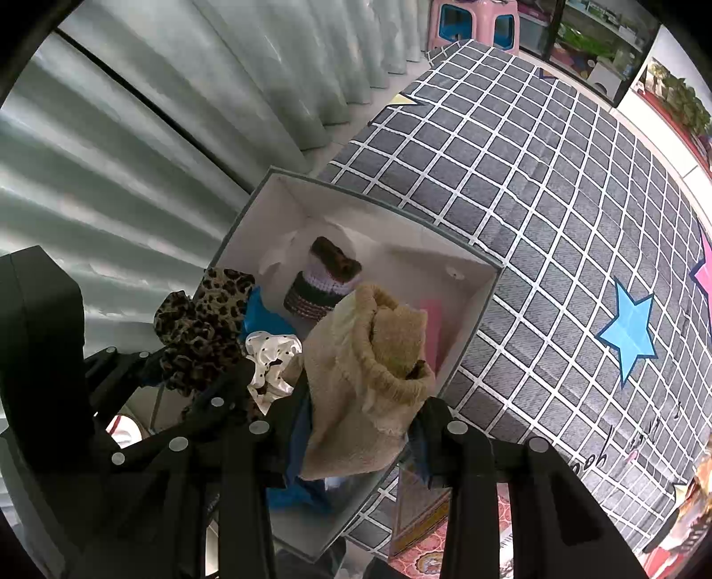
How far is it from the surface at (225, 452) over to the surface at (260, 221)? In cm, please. 21.1 cm
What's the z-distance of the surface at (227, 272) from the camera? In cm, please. 17.0 cm
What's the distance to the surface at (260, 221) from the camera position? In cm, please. 23.0 cm
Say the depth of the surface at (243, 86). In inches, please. 19.3 in
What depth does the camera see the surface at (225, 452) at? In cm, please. 6.3 cm
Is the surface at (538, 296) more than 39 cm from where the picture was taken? no
